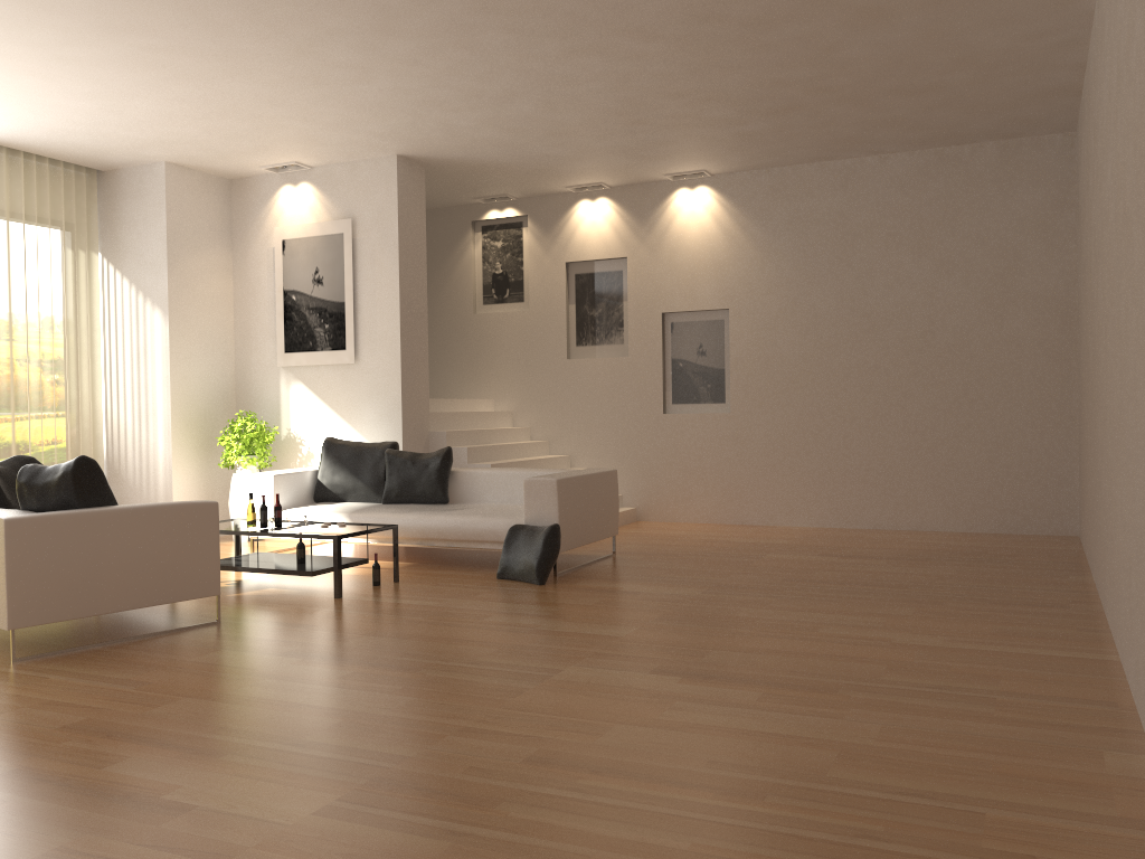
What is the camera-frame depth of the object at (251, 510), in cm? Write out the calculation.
Edges: (251, 493), (251, 527)
Real span parallel to the image plane ≈ 25.9 cm
Apparent span = 527 - 493 = 34 px
Focal length ≈ 990 px
Depth = focal length · real span / apparent span = 990 · 25.9 / 34 = 754.1 cm
